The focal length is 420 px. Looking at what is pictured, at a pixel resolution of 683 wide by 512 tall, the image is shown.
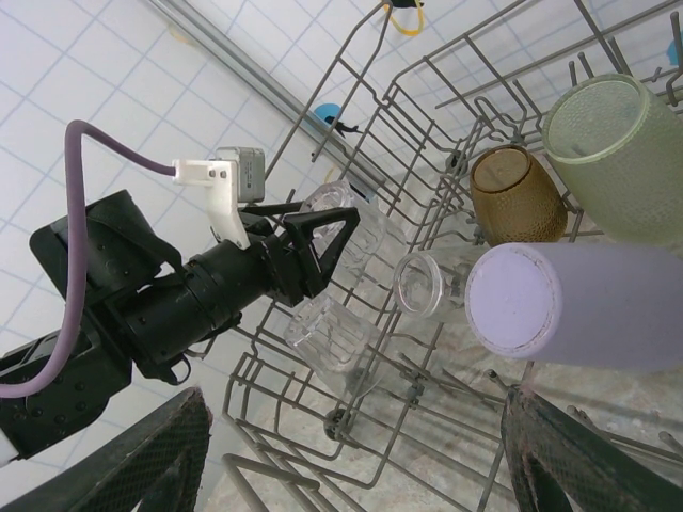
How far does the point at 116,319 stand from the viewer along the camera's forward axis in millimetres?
265

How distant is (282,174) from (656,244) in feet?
2.017

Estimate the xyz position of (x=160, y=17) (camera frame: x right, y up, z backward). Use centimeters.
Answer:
(-29.7, 38.4, -66.2)

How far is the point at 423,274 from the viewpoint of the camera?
13.60 inches

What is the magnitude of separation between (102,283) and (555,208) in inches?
12.88

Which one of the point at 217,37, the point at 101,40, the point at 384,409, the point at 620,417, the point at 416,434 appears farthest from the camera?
the point at 217,37

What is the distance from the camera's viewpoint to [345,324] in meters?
0.422

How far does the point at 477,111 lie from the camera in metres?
0.575

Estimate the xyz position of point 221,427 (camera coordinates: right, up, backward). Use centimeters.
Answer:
(-21.1, -29.0, -70.5)

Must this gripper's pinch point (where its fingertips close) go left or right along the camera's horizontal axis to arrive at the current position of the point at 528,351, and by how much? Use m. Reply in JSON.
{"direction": "right", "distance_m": 0.086}

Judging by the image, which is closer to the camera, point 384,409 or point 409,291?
point 409,291

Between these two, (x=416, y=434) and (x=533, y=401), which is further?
(x=416, y=434)

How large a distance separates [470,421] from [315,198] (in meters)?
0.257

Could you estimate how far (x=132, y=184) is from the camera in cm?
64.5

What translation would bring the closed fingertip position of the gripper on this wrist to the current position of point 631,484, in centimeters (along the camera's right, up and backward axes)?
(3.6, 0.4, 4.0)

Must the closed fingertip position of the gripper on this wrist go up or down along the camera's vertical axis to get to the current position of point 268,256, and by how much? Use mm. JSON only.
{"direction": "up", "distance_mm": 35}

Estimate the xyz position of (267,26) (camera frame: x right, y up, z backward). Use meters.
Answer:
(-0.117, 0.346, -0.621)

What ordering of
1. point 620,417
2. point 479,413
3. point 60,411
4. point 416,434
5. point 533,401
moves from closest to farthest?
point 533,401
point 60,411
point 620,417
point 479,413
point 416,434

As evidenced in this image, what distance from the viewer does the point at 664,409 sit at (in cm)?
27.1

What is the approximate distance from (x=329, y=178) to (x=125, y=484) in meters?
0.782

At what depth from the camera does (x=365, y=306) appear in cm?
60.3

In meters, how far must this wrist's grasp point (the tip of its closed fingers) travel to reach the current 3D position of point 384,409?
0.392

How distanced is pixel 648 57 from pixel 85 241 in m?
0.513

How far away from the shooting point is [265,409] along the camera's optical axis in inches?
26.32

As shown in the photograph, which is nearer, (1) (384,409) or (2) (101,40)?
(1) (384,409)

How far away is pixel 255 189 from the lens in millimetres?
325

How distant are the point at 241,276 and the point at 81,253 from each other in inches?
4.09
